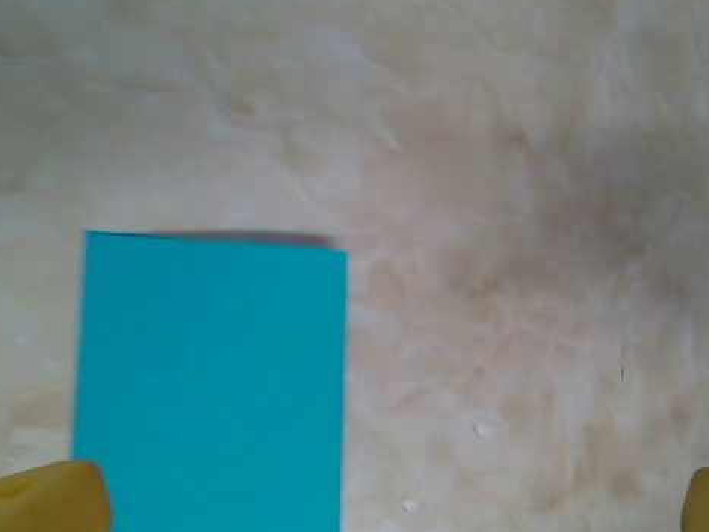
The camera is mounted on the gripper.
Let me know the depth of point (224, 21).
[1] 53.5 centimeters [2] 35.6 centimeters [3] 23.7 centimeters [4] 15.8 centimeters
3

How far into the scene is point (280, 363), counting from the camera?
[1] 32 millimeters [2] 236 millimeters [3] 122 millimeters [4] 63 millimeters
2

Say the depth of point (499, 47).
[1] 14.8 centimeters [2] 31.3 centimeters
2

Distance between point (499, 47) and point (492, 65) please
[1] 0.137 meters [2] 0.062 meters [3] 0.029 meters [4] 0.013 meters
4

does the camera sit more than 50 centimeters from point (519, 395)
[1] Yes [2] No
2

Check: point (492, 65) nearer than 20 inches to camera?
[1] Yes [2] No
1

